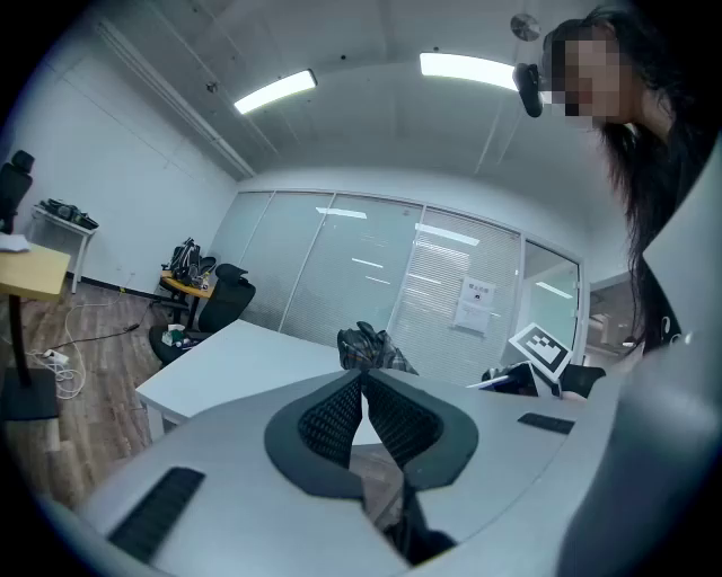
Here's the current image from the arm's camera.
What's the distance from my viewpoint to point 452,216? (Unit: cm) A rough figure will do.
159cm
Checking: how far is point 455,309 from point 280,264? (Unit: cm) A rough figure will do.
191cm
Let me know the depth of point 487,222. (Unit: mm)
1494mm
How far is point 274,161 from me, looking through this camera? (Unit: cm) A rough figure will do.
242cm
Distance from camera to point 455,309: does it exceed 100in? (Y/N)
N
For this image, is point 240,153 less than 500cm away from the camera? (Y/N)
Y
